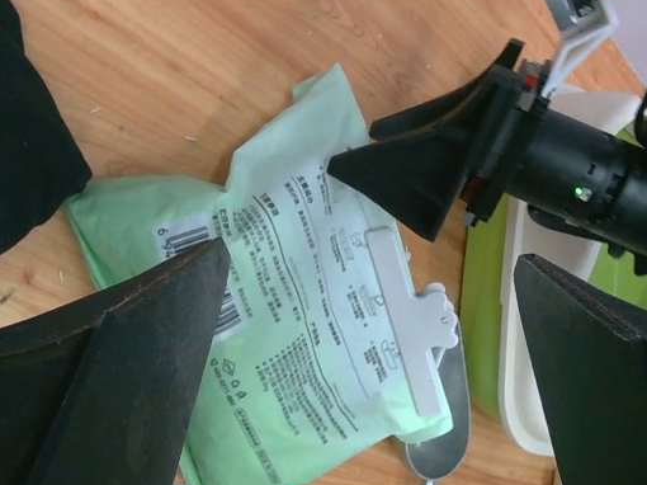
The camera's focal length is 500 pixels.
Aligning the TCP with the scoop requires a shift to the right.
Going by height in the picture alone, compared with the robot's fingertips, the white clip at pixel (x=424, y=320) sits lower.
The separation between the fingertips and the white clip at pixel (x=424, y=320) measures 22 centimetres.
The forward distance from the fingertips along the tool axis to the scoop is 2 centimetres.
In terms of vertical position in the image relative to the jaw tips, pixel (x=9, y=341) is further down.
